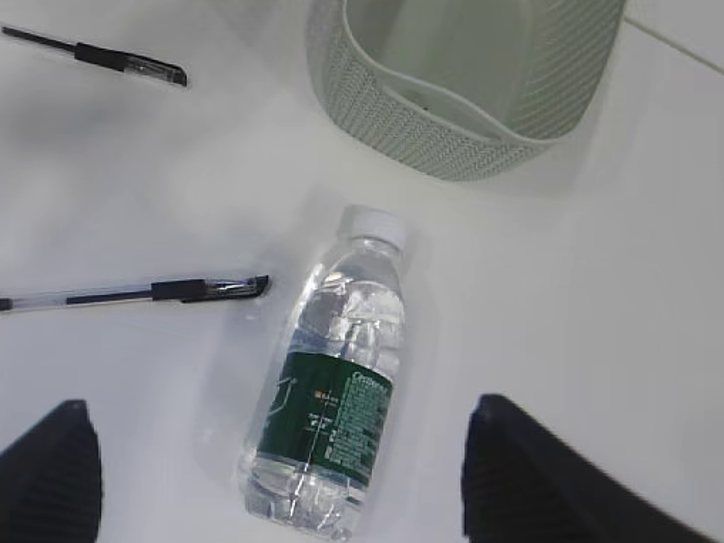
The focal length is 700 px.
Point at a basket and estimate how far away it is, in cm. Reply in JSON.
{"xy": [459, 63], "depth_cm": 49.2}
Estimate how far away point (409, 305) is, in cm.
43.3
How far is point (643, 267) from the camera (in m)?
0.478
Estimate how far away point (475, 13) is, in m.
0.508
